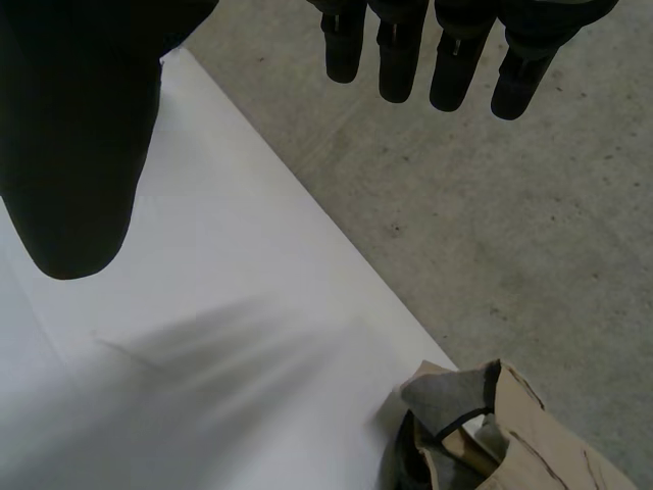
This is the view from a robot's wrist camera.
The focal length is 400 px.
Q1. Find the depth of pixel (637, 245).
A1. 549 mm.

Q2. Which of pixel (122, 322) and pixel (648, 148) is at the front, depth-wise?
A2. Pixel (122, 322).

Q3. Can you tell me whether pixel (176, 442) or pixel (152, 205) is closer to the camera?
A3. Pixel (176, 442).

